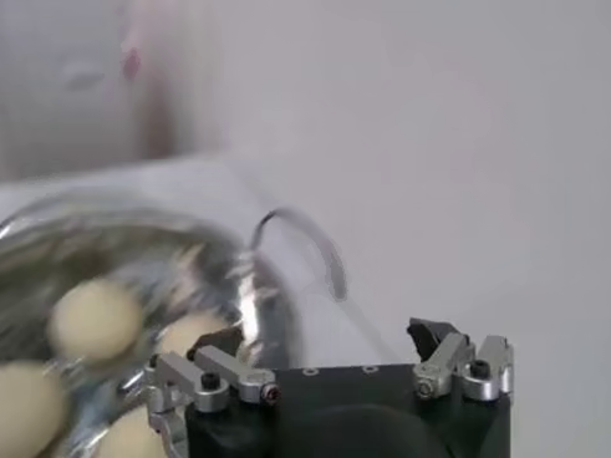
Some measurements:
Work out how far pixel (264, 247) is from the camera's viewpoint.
0.708 m.
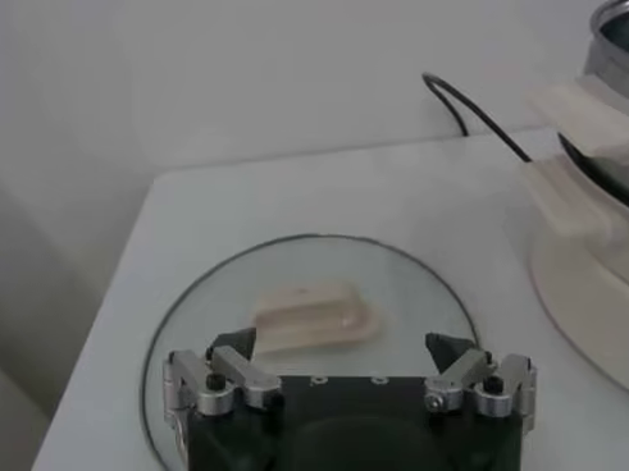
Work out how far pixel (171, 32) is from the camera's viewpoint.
0.489 m.
